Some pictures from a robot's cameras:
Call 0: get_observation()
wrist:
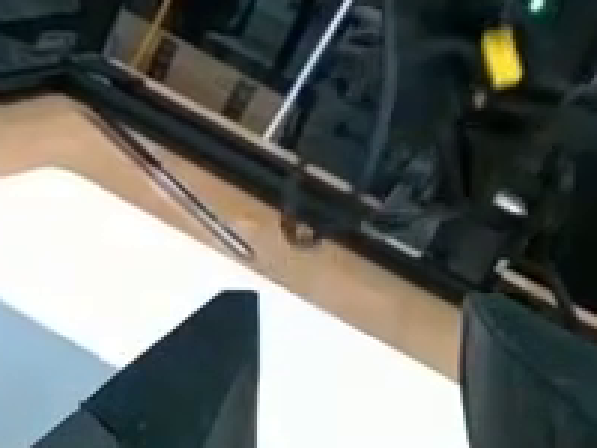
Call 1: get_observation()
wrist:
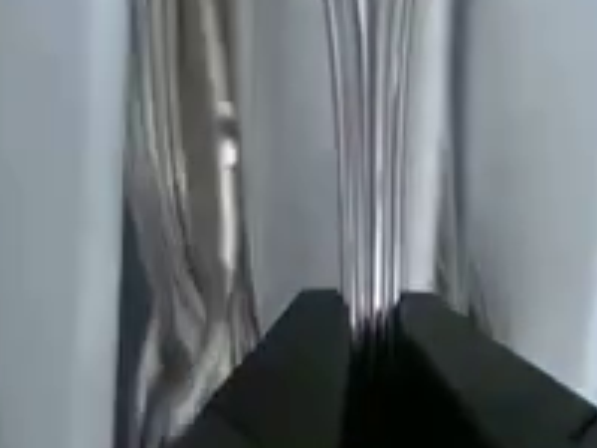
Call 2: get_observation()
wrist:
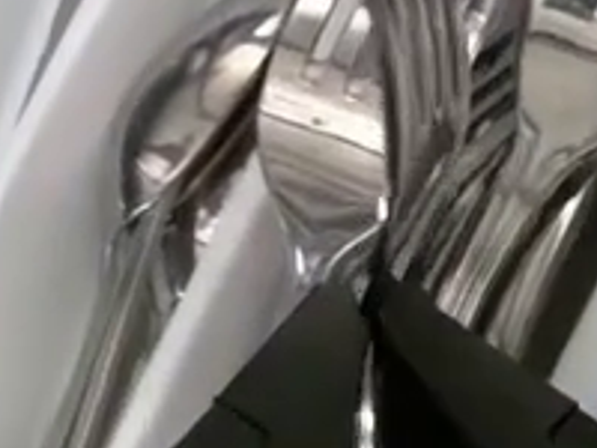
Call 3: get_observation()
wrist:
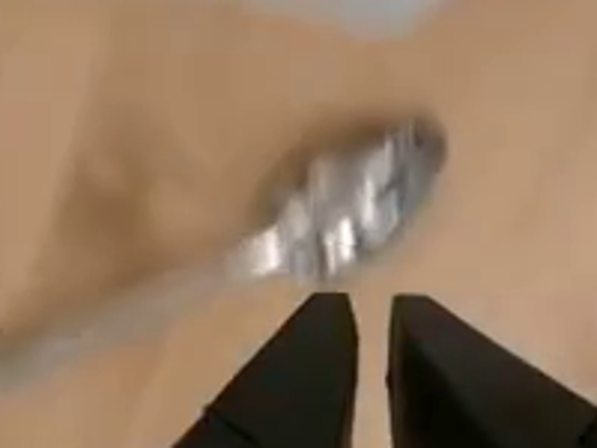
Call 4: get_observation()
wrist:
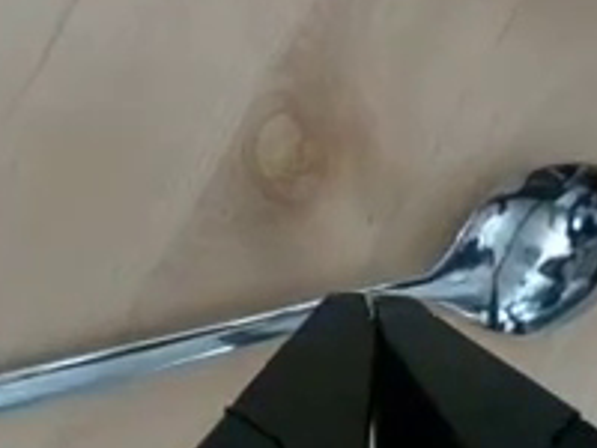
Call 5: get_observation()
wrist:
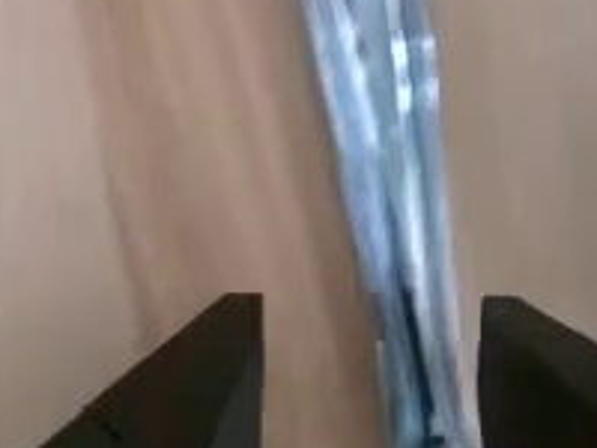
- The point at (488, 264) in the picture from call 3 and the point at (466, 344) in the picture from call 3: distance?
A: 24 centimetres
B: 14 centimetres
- A
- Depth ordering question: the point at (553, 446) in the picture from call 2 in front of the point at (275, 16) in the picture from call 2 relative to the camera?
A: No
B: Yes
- B
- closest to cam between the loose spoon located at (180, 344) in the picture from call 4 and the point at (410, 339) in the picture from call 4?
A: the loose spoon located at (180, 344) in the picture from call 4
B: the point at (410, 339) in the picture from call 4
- B
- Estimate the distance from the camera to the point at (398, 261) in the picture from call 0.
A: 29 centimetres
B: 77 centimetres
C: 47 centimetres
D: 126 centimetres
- B
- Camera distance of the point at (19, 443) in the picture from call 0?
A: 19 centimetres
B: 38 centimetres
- B
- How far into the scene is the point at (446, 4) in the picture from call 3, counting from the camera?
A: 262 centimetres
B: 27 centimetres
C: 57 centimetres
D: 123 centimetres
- B
